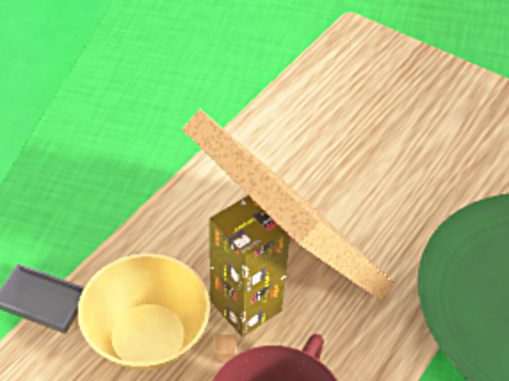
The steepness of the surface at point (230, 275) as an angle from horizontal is 90°.
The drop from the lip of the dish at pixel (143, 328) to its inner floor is 45 mm.
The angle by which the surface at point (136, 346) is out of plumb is 90°.
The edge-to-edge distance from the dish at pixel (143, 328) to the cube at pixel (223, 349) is 15 mm.
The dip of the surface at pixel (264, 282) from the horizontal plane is 90°.
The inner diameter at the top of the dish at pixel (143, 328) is 101 mm.
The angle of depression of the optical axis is 49°.
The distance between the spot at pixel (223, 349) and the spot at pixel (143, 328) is 76 mm.
